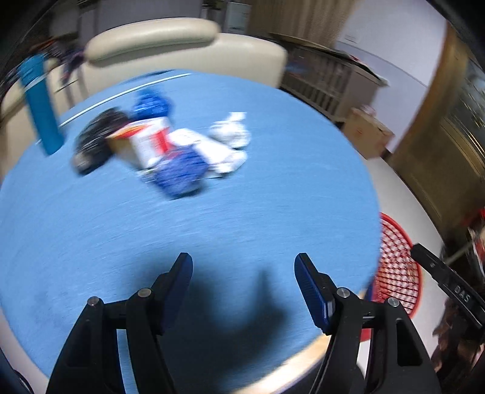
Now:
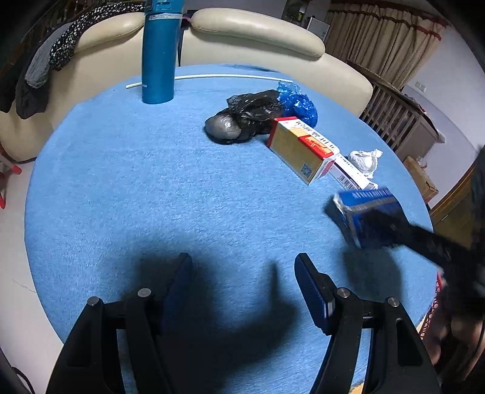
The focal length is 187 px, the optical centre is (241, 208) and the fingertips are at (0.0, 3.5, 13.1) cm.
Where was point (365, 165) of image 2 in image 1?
[224, 135]
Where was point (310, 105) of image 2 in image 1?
[154, 102]
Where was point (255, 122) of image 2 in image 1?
[97, 146]
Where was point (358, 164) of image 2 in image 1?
[218, 137]
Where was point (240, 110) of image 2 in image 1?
[82, 143]
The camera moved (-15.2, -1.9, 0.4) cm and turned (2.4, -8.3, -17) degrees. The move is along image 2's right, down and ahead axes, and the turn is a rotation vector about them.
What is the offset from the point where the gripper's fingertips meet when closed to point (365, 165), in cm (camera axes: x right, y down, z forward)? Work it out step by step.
In image 1: (224, 135)
Lens distortion: too large to triangulate
Depth ≈ 24.1 cm
Right of the camera ≈ 19.5 cm
Down from the camera ≈ -6.7 cm
Offset = (right, down, depth) − fingertips = (19.5, -6.7, 24.1) − (0.0, 3.5, 13.1) = (19.5, -10.2, 11.0) cm
Is that point where the fingertips would close? no
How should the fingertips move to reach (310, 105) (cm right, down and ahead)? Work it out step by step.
In image 1: (154, 102)
Lens distortion: too large to triangulate
Depth ≈ 24.4 cm
Right of the camera ≈ 10.7 cm
Down from the camera ≈ -16.1 cm
Offset = (right, down, depth) − fingertips = (10.7, -16.1, 24.4) − (0.0, 3.5, 13.1) = (10.7, -19.6, 11.3) cm
Is that point where the fingertips would close? no
